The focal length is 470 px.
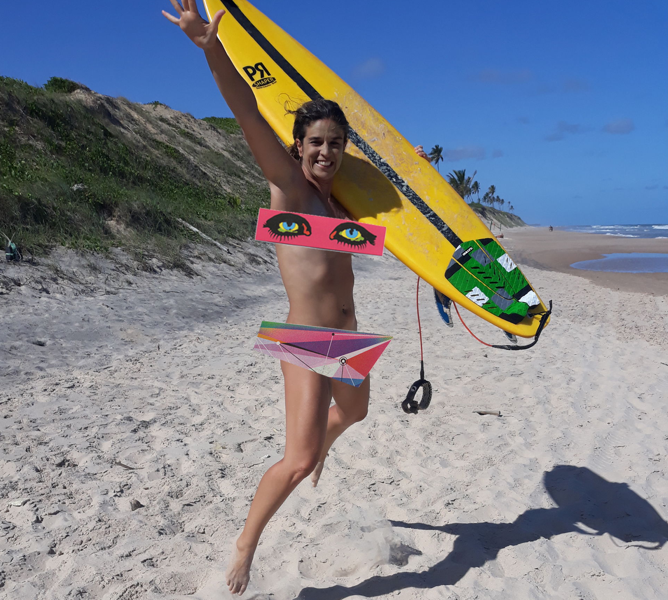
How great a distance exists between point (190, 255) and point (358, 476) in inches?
252

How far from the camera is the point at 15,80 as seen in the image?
12.2 metres

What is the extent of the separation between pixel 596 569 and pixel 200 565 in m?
1.74

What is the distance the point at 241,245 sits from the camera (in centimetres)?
977

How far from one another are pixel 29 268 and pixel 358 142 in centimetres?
513

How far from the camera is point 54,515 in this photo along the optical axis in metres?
2.30

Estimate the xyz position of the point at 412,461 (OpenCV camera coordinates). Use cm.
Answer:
(50, 102, 299)

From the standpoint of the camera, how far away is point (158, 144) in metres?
15.2

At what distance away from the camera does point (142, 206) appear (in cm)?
849

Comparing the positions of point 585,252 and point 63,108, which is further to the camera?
point 585,252

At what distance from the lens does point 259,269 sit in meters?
9.37

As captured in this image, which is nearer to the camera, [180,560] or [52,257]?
[180,560]

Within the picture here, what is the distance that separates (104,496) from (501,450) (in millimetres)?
2414

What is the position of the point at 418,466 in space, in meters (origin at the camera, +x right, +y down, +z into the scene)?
(0.52, 1.03, 2.93)

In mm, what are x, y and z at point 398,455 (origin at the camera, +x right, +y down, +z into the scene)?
(421, 1004, 3064)

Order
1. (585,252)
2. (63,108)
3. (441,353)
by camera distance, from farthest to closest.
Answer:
(585,252) → (63,108) → (441,353)

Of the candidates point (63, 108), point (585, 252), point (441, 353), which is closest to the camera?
point (441, 353)

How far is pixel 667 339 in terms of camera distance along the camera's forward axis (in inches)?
235

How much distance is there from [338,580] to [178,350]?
3.61m

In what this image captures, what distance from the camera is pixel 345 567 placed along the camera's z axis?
2122mm

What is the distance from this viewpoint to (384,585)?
2.00 metres

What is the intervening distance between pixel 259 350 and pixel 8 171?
334 inches

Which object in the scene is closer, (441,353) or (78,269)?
(441,353)
